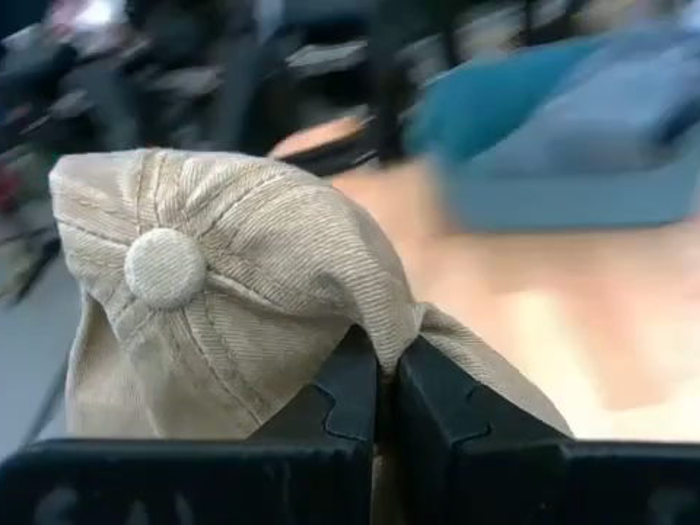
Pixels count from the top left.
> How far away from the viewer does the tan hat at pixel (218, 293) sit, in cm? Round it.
It's 11 centimeters away.
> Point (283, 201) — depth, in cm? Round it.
Estimated at 11 centimeters.
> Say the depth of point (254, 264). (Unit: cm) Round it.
Somewhere near 11 centimeters.
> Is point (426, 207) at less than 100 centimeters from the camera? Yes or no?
Yes.
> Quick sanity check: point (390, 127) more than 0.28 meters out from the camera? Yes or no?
Yes.
